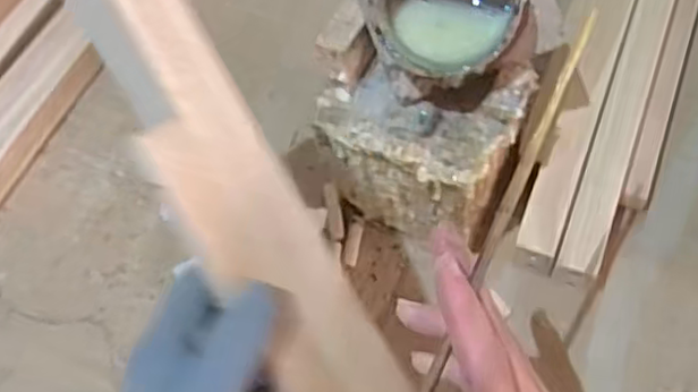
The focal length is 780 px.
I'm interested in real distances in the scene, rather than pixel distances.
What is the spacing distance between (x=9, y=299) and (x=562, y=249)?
15.19 inches

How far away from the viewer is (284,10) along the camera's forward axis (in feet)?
2.197

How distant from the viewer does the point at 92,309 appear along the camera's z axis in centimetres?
58.5

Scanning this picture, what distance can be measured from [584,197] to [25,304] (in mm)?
396

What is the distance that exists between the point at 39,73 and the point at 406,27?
318mm

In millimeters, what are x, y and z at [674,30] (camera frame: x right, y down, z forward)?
(259, -132, 580)

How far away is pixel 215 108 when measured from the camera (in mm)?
354

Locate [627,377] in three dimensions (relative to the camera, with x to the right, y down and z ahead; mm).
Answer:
(190, 124, 509)

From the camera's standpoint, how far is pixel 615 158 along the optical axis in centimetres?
52.7

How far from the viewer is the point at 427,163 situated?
45.4 cm

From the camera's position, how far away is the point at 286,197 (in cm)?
35.8

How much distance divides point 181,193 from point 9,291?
30.7 cm

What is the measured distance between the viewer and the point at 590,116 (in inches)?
21.22

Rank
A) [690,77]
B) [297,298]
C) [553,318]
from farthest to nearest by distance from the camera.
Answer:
1. [690,77]
2. [553,318]
3. [297,298]

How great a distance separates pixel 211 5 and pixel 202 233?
0.366 m

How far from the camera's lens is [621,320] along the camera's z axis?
20.72 inches

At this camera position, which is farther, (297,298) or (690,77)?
(690,77)

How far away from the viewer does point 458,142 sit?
46.2 centimetres

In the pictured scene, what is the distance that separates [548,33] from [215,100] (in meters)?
0.207

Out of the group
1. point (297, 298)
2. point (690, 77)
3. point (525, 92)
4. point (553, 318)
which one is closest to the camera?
point (297, 298)

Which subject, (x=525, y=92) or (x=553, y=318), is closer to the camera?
(x=525, y=92)

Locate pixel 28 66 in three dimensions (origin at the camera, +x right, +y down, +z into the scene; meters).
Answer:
(-0.237, -0.099, 0.637)
